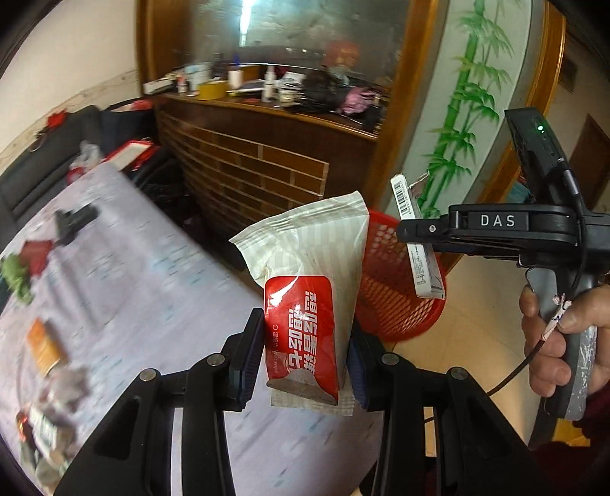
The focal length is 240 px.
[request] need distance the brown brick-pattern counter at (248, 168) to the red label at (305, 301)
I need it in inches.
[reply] Just about 26.7 in.
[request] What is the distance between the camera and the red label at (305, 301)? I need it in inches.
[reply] 4.0 in from the camera.
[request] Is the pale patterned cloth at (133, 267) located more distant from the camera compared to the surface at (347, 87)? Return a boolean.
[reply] false
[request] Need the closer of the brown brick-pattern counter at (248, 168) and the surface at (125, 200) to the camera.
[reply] The closer one is the surface at (125, 200).
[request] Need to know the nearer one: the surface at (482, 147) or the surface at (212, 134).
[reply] Pretty sure it's the surface at (482, 147).
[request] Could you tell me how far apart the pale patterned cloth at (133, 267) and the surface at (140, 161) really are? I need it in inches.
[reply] I'd say 33.6 in.
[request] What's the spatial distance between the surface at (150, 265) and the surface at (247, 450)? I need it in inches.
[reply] Roughly 10.7 in.
